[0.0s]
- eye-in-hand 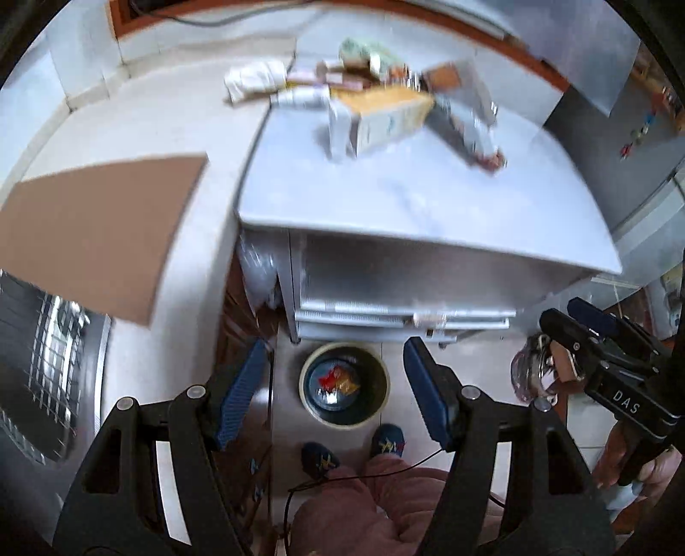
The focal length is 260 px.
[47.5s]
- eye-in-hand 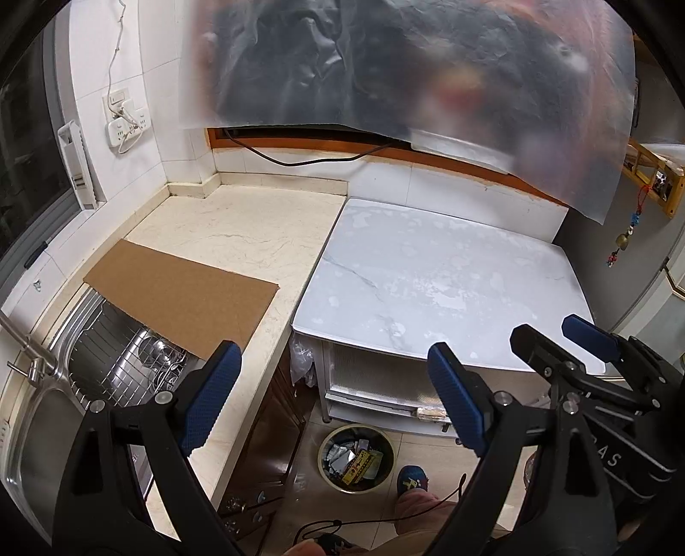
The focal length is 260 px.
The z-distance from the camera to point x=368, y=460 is 0.761 m.
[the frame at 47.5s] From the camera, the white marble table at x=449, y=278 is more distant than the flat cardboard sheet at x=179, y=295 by 0.071 m.
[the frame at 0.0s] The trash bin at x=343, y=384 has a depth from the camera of 0.817 m.
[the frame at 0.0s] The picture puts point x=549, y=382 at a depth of 0.791 m.
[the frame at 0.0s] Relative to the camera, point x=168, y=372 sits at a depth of 0.134 m.
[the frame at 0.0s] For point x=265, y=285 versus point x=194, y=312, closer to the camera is point x=194, y=312.
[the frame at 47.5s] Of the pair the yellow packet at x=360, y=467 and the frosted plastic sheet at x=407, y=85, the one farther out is the yellow packet.
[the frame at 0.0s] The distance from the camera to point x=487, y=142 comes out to 0.241 m.
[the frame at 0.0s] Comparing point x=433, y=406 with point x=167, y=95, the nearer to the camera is point x=433, y=406.
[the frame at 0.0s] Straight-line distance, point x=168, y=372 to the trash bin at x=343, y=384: 0.760 m.
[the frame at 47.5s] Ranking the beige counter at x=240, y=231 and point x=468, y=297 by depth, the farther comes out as the beige counter at x=240, y=231.
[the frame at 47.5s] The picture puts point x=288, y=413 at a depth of 0.562 m.
